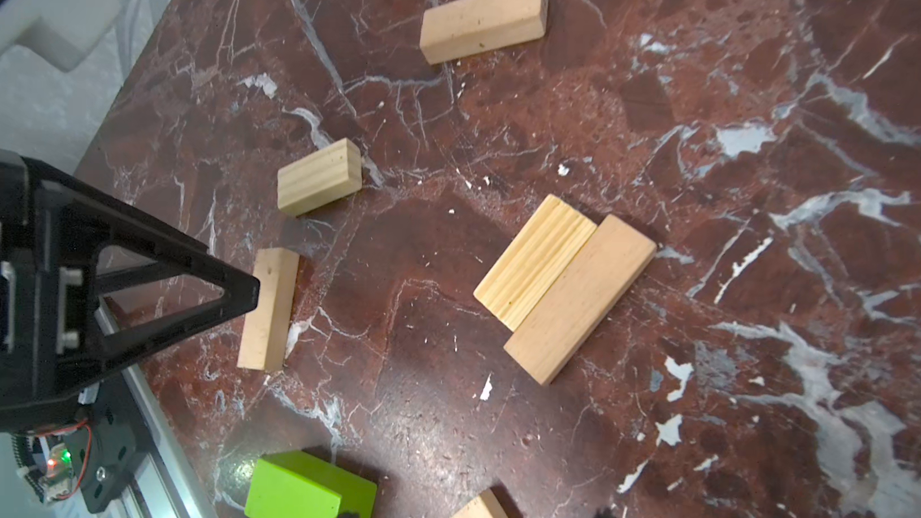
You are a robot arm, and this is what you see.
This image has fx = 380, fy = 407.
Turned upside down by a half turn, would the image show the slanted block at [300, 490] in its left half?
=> No
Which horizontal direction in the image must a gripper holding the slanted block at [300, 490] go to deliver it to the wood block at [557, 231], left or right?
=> Right
